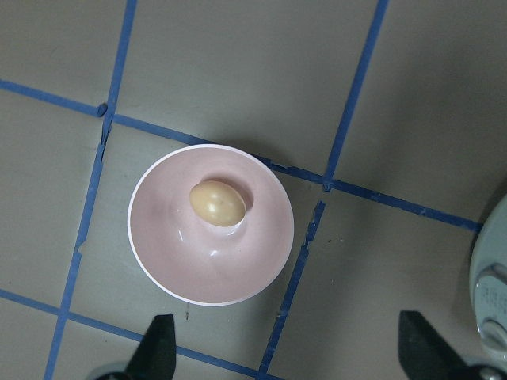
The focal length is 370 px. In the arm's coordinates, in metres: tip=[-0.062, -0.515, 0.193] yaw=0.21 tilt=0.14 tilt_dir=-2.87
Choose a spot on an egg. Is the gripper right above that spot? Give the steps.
Egg: pixel (215, 201)
Going straight down, the gripper lands at: (297, 226)
Offset right in the image ~ -0.074 m
Offset up in the image ~ 0.028 m
Image right, in the arm's axes = (cos(yaw), sin(yaw)) = (cos(0.21), sin(0.21)) = (0.978, 0.208)
Image up, in the arm's axes = (-sin(yaw), cos(yaw)) = (-0.208, 0.978)
Move = offset right * image right + offset up * image up = -0.074 * (0.978, 0.208) + 0.028 * (-0.208, 0.978) = (-0.078, 0.012) m
Goal = tip + move = (-0.062, -0.515) + (-0.078, 0.012) = (-0.140, -0.503) m
Length of the move = sqrt((-0.078)**2 + 0.012**2) = 0.079 m
Lined up (within 0.02 m)? 0.079 >= 0.02, so no
